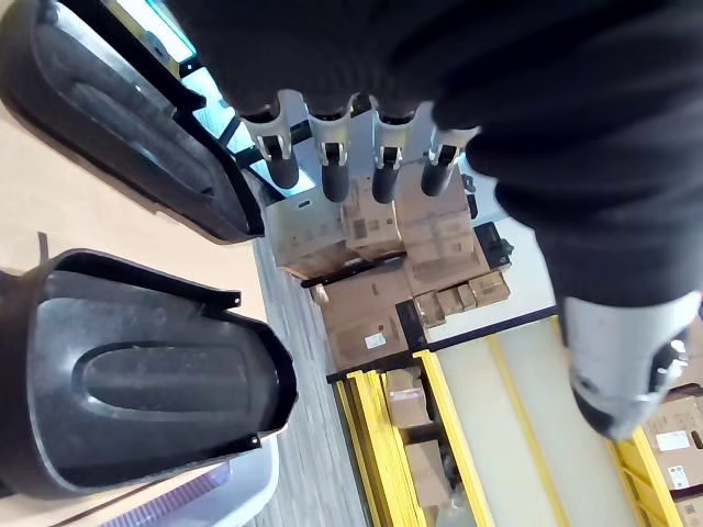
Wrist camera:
The point at (435, 157) has a depth from the camera of 0.2m.
Of the point at (633, 132) and the point at (412, 245), the more remote from the camera is the point at (412, 245).
Of the point at (434, 255) and the point at (651, 248), the one in front from the camera's view is the point at (651, 248).
Seen from the camera, the point at (402, 231) lies at a depth of 1.5m.
The point at (434, 387) and the point at (633, 132) sit about 1.6m from each other.
The Euclidean distance from the point at (402, 231) to the point at (651, 248) measures 1.4m.
